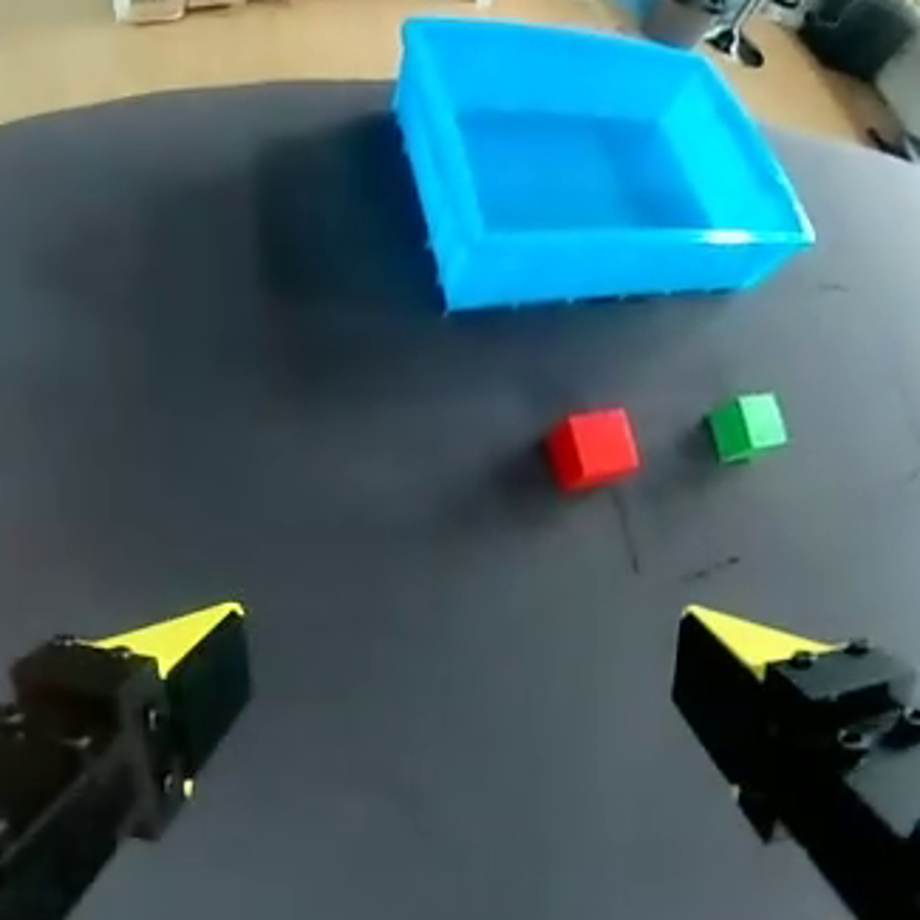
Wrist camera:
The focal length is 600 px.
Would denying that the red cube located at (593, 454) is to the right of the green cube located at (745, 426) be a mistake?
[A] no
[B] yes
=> A
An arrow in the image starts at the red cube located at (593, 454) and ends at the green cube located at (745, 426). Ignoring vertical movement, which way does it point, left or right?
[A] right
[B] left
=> A
